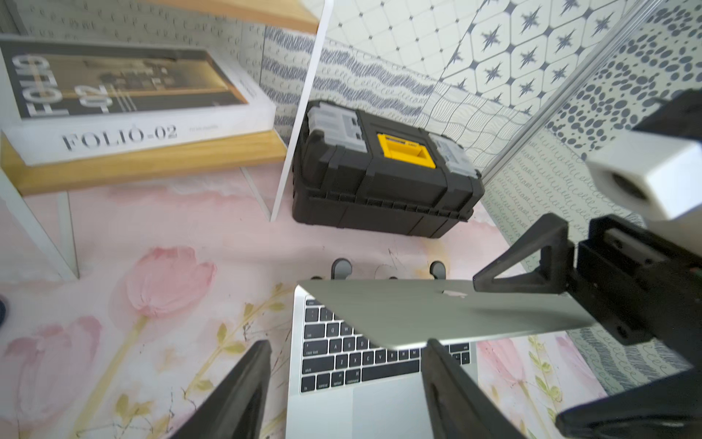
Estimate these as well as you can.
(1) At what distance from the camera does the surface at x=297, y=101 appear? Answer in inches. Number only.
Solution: 23.2
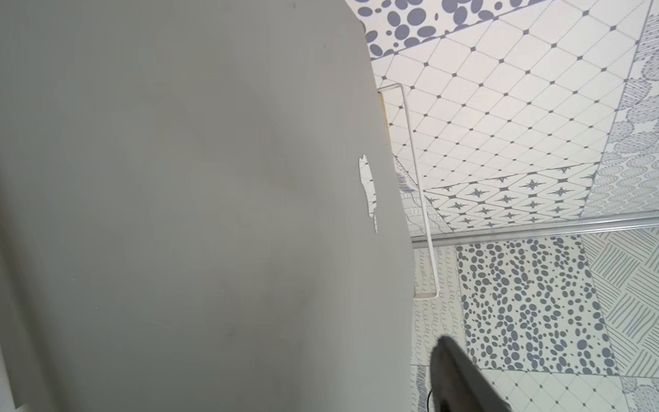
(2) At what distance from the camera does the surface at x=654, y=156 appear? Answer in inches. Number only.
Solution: 22.5
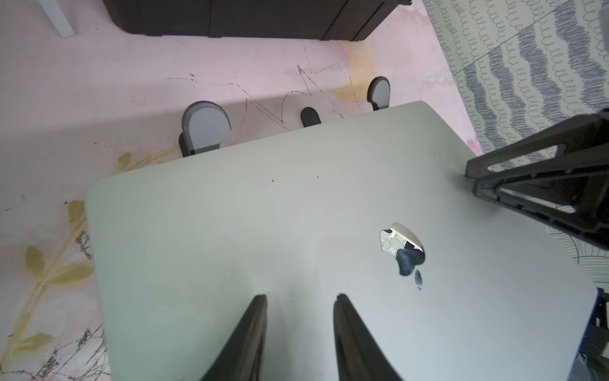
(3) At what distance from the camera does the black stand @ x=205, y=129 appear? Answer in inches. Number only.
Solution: 5.4
